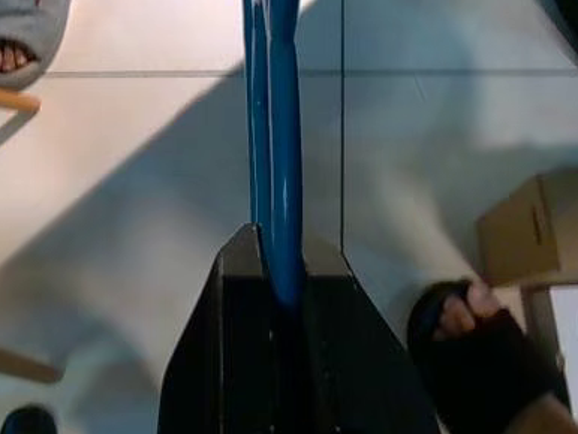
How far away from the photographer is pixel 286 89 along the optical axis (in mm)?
75

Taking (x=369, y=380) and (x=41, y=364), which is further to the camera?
(x=41, y=364)

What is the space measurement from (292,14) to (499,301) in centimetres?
60.9

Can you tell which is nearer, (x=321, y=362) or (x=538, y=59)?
(x=321, y=362)

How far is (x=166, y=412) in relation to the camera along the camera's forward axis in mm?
68

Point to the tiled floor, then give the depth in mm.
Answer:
[132,115], 746 mm

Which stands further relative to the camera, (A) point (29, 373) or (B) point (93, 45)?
(B) point (93, 45)

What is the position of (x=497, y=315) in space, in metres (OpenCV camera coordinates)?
(0.199, 0.092, 0.616)

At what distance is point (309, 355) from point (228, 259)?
0.062ft

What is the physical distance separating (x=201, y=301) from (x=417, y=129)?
2.210 ft

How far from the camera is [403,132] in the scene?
724 millimetres

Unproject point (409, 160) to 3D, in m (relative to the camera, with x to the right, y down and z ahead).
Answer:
(0.138, -0.067, 0.715)

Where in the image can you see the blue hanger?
[273, 39]

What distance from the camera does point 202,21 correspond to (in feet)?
2.54

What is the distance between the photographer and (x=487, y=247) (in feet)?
2.19

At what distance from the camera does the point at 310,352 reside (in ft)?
0.24

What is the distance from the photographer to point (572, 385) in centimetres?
60.9

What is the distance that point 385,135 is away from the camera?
72.3cm

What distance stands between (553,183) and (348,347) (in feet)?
1.61
